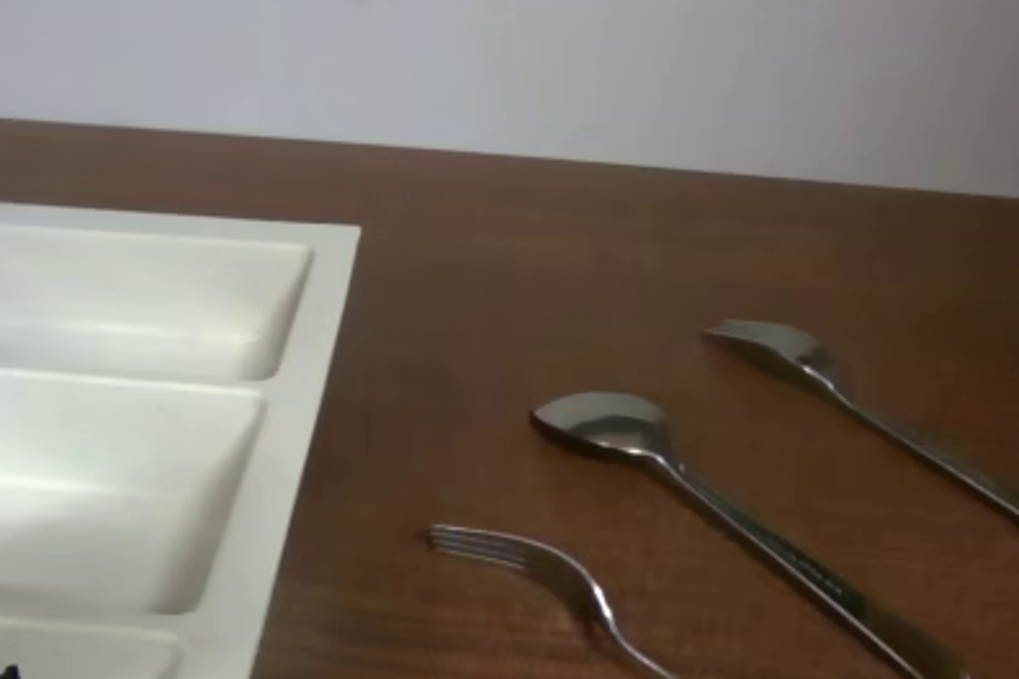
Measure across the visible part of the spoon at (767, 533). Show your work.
True size ≈ 17.7 cm
Opposite edges: (565, 397), (962, 664)
Size in the image = √((962 - 565)² + (664 - 397)²) = 478 px
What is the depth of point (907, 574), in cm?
30.8
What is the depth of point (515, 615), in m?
0.289
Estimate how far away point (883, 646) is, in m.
0.282
